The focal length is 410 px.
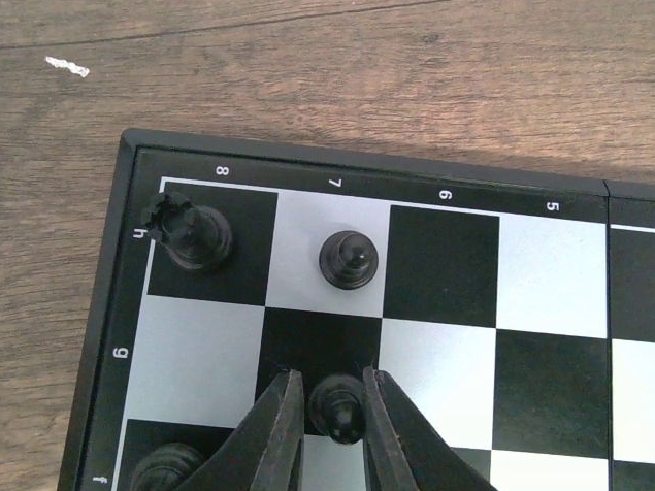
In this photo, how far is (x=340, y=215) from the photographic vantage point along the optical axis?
113 mm

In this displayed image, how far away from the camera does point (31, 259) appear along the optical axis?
12.4cm

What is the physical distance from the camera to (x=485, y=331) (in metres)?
0.109

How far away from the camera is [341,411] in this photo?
0.308 feet

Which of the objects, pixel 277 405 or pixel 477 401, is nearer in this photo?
pixel 277 405

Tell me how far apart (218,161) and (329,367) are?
65mm

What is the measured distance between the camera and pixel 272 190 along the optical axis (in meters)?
0.113

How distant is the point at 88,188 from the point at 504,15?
0.154 m

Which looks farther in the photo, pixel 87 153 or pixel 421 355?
pixel 87 153

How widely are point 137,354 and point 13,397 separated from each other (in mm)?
47

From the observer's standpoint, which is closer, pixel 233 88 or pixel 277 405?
pixel 277 405

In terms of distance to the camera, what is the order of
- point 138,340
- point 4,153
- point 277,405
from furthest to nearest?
1. point 4,153
2. point 138,340
3. point 277,405

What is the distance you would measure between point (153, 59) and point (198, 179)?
0.055 meters

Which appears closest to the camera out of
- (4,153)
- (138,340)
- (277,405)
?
(277,405)

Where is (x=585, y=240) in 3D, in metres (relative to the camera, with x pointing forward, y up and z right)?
(0.114, 0.001, 0.074)

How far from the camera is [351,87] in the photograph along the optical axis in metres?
0.137

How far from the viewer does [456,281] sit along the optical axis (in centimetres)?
11.1

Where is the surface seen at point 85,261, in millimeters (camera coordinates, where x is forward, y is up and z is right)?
(125, -5, -75)

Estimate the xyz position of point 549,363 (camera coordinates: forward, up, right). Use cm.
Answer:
(10.9, -3.2, 6.1)

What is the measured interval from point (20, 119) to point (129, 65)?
3.9cm

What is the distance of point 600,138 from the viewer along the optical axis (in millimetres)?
137

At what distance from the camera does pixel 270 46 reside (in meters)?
0.138

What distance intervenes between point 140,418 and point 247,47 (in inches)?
4.67
